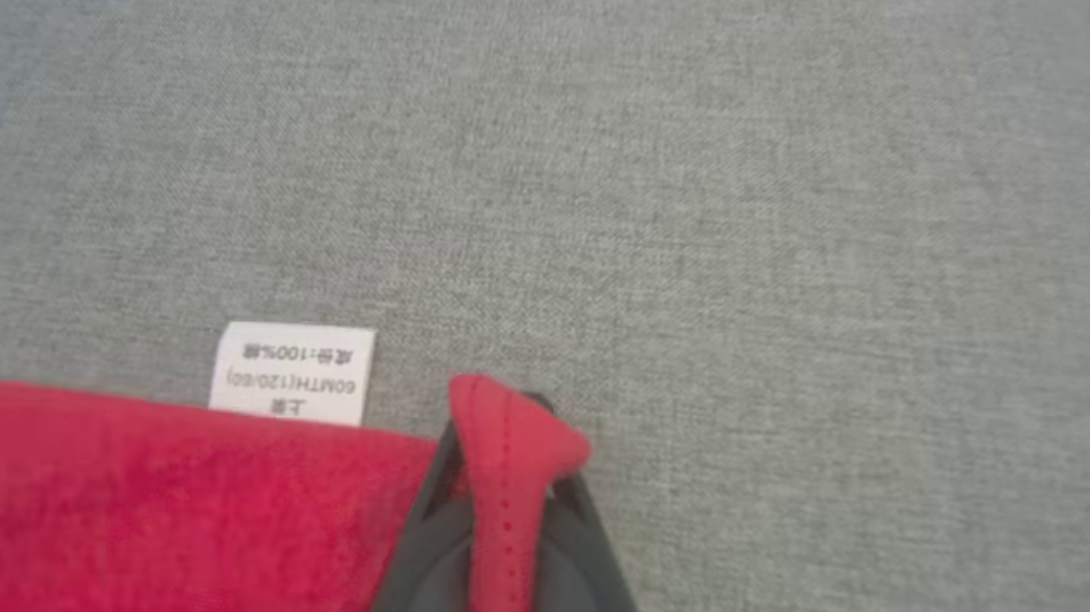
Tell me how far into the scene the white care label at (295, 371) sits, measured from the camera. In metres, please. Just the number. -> 0.110
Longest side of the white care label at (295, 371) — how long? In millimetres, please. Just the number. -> 26
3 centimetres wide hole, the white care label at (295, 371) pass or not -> yes
